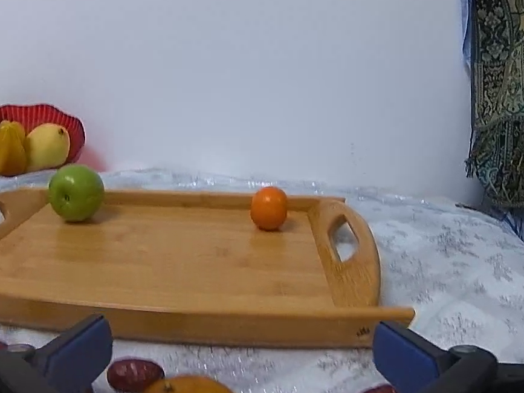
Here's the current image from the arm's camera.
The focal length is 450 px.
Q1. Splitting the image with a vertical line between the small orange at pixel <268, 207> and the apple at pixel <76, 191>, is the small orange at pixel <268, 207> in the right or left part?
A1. right

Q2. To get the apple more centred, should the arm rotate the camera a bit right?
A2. no

